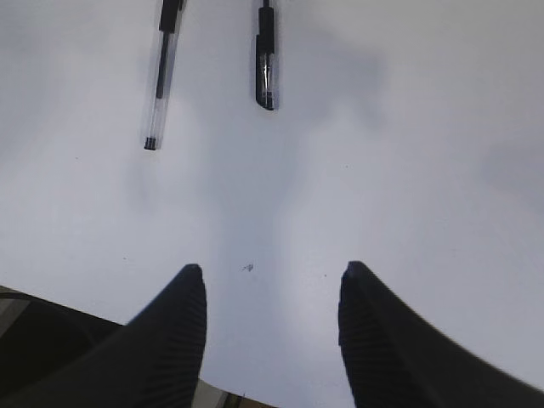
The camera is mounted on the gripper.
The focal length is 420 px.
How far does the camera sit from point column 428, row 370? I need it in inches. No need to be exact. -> 3 inches.
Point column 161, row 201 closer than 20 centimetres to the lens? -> No.
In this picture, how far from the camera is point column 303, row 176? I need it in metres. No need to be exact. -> 0.30 metres.
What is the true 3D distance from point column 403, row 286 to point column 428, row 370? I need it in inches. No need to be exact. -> 10 inches.
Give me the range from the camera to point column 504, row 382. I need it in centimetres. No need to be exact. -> 6 centimetres.
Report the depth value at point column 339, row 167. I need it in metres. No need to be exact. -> 0.30 metres.
